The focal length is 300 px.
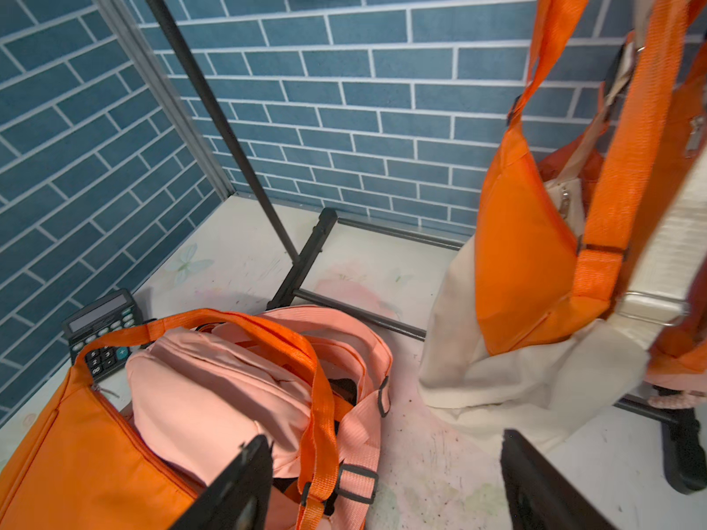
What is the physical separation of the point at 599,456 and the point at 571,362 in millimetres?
198

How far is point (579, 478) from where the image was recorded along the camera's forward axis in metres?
0.315

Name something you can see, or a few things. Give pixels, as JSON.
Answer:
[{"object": "orange bag", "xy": [518, 257]}, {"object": "black calculator", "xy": [100, 330]}]

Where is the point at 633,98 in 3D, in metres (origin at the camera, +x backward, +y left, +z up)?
(-0.164, -0.164, 0.091)

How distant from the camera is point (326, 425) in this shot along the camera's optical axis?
12.13 inches

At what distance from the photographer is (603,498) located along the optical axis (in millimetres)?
299

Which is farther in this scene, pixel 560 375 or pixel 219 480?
pixel 560 375

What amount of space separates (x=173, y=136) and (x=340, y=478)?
759 mm

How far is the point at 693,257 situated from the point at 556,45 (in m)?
0.184

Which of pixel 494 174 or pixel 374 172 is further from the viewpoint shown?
pixel 374 172

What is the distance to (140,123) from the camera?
0.674 metres

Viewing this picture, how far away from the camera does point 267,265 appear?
0.639 meters

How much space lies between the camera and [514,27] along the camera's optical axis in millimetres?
345

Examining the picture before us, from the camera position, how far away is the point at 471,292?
0.455 meters

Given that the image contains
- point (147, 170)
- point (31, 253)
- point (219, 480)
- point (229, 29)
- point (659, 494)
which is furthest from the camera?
point (147, 170)

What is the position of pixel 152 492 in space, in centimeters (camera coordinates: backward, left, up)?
(-28.7, 18.5, -19.8)

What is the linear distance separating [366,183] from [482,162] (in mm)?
236

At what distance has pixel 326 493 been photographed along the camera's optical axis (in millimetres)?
257
